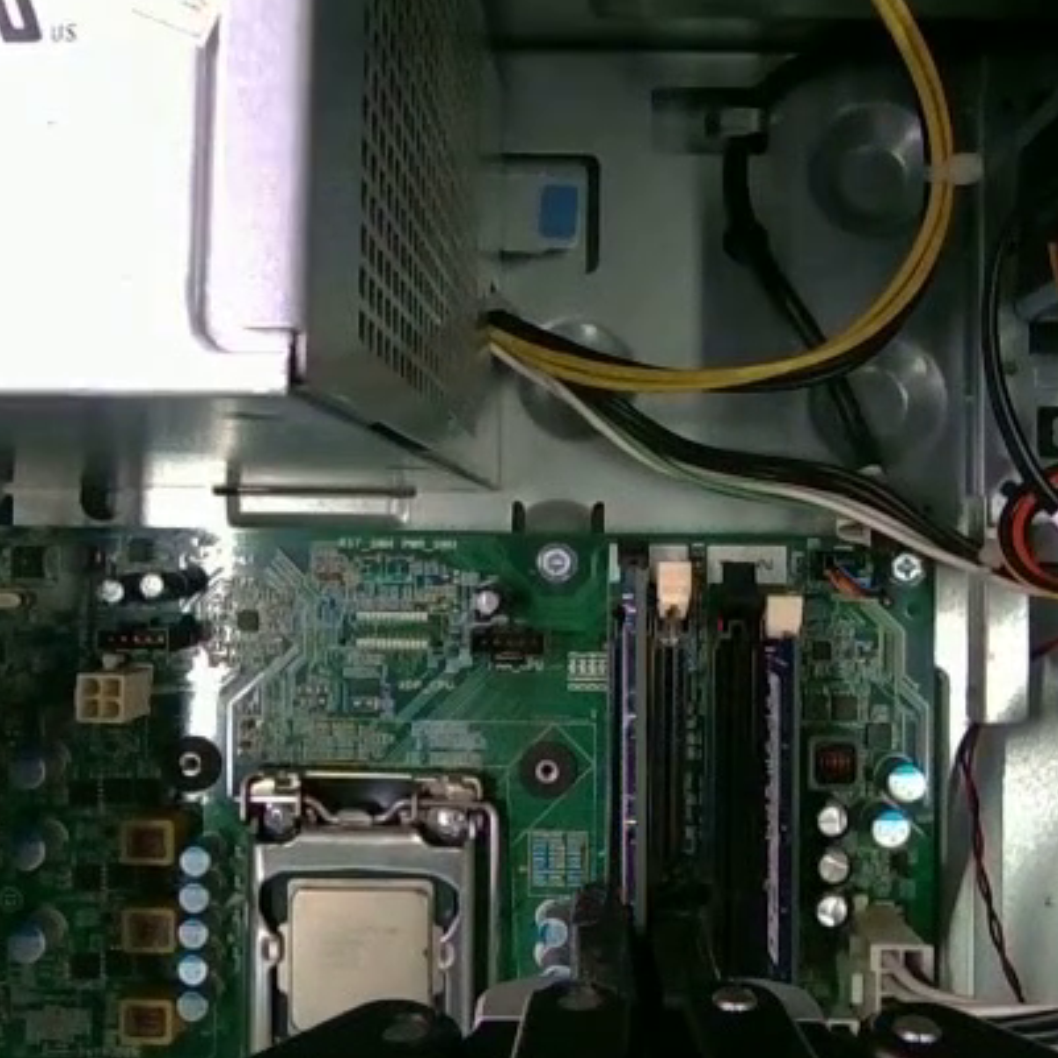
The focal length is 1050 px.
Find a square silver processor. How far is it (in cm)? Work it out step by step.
Pixel: (360, 937)
Opposite edges: (286, 956), (436, 956)
Size in the image = 436 − 286 = 150 px
Real size ≈ 3.1 cm
Depth = focal length × real size ÷ size in the image = 1050 × 3.1 ÷ 150 = 21.7 cm
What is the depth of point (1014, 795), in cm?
22.9
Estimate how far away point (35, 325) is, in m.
0.079
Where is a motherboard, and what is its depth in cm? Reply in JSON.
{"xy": [127, 806], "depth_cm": 21.9}
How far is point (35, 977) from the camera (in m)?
0.218
